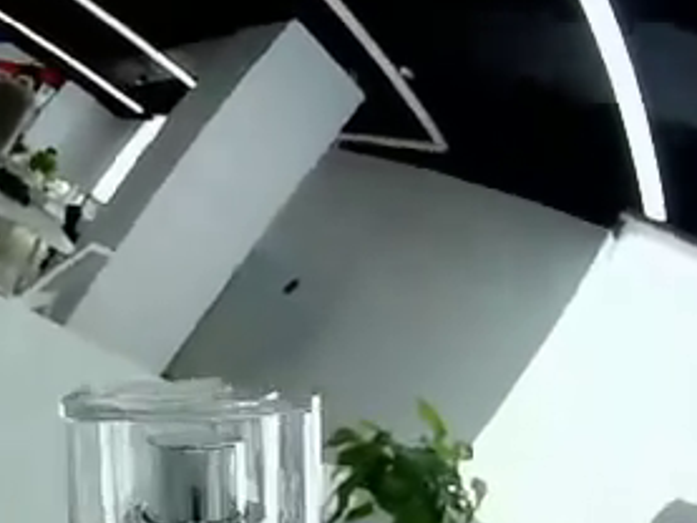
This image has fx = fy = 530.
Where along the depth axis is the spot at <512, 13>, counting from the camera? Answer: The camera's distance to the spot at <512, 13> comes out to 2.32 m.
Give an estimate of the distance between the spot at <512, 13> and the spot at <479, 46>. Answer: The distance of the spot at <512, 13> from the spot at <479, 46> is about 0.37 m.
What depth does the camera see the spot at <574, 237> at? Answer: The spot at <574, 237> sits 2.90 m from the camera.
Estimate the true distance between the spot at <403, 194> and the spot at <426, 494>. Answer: Straight-line distance, the spot at <403, 194> to the spot at <426, 494>: 2.96 m.
Between the spot at <426, 494> and the spot at <479, 46>, which is at greater depth? Answer: Out of the spot at <426, 494> and the spot at <479, 46>, the one further from the camera is the spot at <479, 46>.
From the camera, how far is the spot at <31, 227>? Answer: From the lens, the spot at <31, 227> is about 2.31 m away.
depth of the spot at <562, 323> Answer: The camera's distance to the spot at <562, 323> comes out to 2.70 m.
